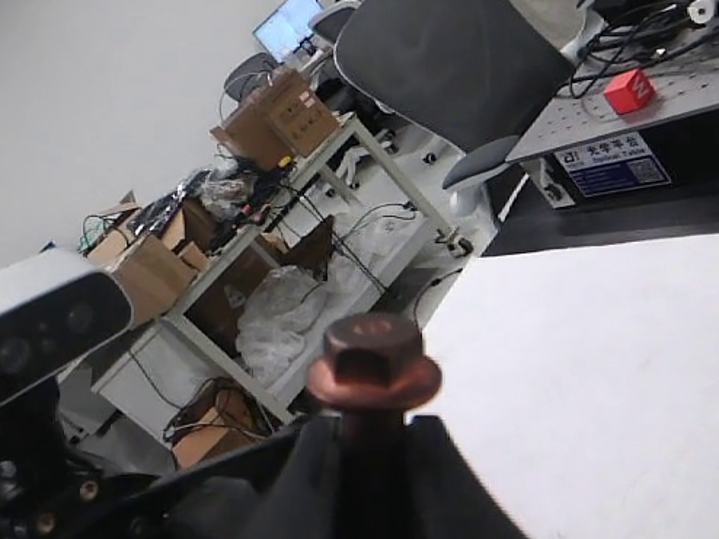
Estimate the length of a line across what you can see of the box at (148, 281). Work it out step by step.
Physical span ≈ 20.1 cm
Opposite edges: (122, 253), (171, 306)
Span in pixels = sqrt((171 - 122)^2 + (306 - 253)^2) = 72 px
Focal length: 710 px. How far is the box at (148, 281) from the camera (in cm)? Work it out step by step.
Distance = focal length * physical span / span in pixels = 710 * 20.1 / 72 = 198.2 cm
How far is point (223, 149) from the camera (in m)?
2.301
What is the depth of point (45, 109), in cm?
291.8
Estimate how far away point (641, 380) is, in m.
0.498
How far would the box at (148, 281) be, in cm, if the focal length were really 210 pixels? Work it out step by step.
Distance = focal length * physical span / span in pixels = 210 * 20.1 / 72 = 58.6 cm
